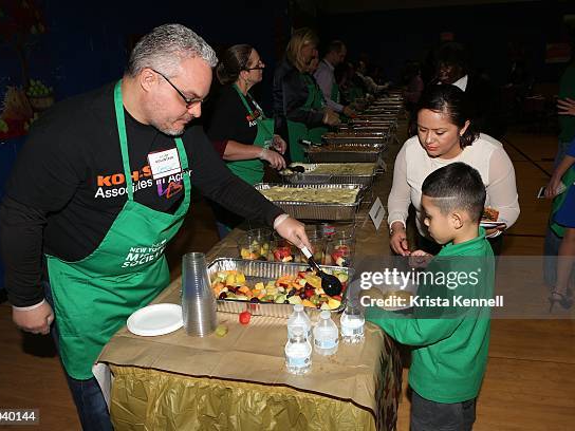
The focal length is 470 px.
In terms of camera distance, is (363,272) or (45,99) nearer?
(363,272)

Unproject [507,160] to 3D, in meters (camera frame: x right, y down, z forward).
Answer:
(0.98, -0.25, 2.06)

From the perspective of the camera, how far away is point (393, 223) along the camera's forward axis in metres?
2.21

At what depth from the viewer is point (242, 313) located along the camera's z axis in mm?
1550

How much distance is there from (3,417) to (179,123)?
2.04 metres

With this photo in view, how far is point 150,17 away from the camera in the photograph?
17.2 ft

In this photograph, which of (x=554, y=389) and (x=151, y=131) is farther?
(x=554, y=389)

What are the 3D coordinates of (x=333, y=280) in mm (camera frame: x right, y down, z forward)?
(158, 224, 1599)

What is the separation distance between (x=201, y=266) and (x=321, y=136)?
10.9ft

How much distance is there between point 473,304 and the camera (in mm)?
1411

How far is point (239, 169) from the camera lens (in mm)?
2941

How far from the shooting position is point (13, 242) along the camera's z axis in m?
1.42

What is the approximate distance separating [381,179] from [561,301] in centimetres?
149

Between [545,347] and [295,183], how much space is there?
1.84 metres

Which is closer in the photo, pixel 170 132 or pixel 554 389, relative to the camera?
pixel 170 132

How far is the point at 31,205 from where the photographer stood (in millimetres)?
1430

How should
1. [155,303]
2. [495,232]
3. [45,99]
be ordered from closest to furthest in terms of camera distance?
[155,303] < [495,232] < [45,99]

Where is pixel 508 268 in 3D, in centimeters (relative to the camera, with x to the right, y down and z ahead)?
(185, 45, 387)

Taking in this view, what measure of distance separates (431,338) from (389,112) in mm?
5225

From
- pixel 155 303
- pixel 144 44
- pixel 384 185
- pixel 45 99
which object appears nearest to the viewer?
pixel 144 44

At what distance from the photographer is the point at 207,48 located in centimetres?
149

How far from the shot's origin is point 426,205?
4.98 ft

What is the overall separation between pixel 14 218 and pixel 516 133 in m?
11.2
